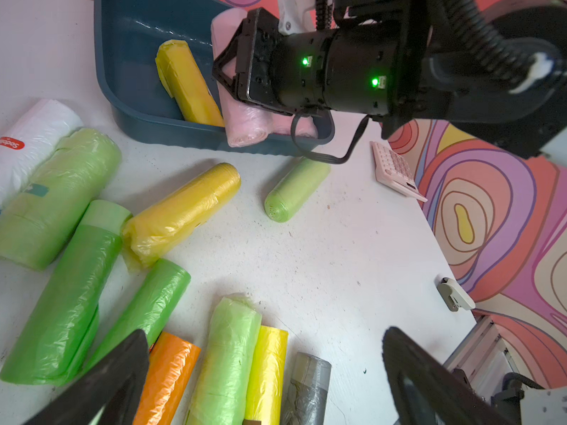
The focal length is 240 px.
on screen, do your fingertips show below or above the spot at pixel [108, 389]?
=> Above.
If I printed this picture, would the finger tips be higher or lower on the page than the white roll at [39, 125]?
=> Lower.
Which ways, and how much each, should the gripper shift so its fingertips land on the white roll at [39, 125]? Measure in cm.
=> Left: 22.3cm / up: 5.0cm / forward: 18.4cm.
